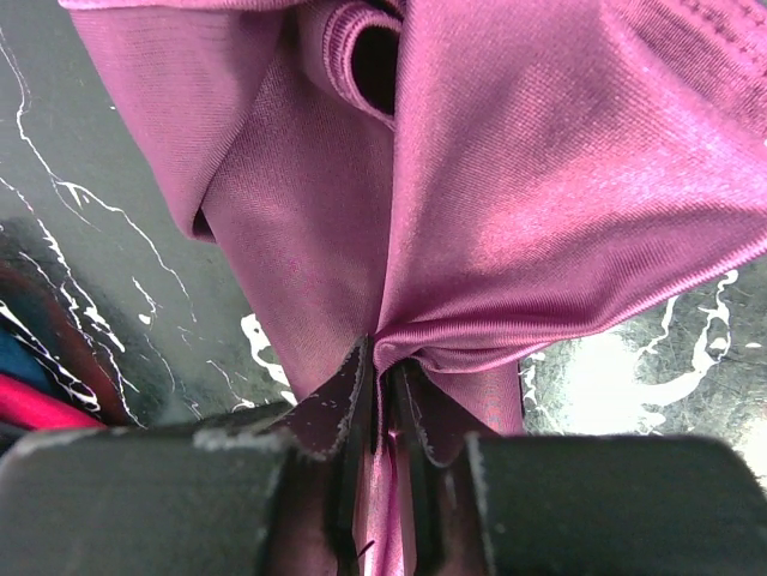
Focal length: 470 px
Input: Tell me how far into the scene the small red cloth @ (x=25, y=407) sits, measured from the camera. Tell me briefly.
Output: About 248 mm.
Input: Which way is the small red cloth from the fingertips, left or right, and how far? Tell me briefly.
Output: Roughly 192 mm to the left.
